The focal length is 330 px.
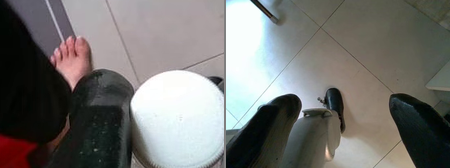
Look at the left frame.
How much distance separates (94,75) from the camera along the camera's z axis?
0.316 feet

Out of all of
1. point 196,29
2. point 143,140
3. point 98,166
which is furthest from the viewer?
point 196,29

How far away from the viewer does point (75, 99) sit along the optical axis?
0.086m

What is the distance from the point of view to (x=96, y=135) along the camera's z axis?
66 millimetres

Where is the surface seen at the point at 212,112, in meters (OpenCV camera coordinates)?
(0.025, 0.007, 0.080)

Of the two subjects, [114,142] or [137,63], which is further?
[137,63]

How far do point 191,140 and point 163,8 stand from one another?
1.974 ft

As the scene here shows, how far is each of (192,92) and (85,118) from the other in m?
0.029

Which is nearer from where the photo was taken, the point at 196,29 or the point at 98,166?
the point at 98,166

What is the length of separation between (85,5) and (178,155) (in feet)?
2.093

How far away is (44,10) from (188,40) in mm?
307

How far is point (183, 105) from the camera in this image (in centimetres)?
8.1

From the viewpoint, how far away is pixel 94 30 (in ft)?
2.248

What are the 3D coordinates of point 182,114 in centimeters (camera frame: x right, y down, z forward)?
(1.7, 0.8, 8.0)

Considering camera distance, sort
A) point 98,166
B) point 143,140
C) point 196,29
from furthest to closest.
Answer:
1. point 196,29
2. point 143,140
3. point 98,166

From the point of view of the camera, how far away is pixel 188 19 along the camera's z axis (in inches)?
25.25

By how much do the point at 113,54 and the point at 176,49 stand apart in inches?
5.03

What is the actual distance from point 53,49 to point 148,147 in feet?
2.136

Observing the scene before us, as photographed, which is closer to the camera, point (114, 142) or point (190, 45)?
point (114, 142)

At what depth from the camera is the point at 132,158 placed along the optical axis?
8.6 centimetres

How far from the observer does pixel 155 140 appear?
0.079 meters

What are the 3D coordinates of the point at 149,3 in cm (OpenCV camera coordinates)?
(7.5, -16.3, 65.5)

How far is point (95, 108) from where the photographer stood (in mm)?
75
